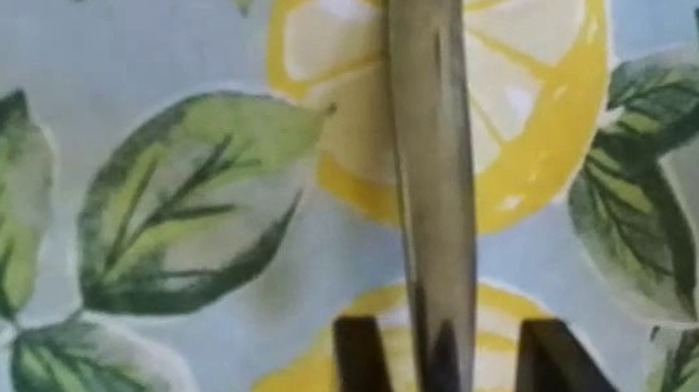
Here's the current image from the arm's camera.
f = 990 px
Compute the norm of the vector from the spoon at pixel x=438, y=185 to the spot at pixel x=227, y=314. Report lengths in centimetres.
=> around 4.6 cm
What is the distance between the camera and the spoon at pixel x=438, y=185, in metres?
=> around 0.188 m
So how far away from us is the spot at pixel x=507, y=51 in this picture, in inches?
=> around 8.0 in
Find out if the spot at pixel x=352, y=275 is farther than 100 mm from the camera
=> yes
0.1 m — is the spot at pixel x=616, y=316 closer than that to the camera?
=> no
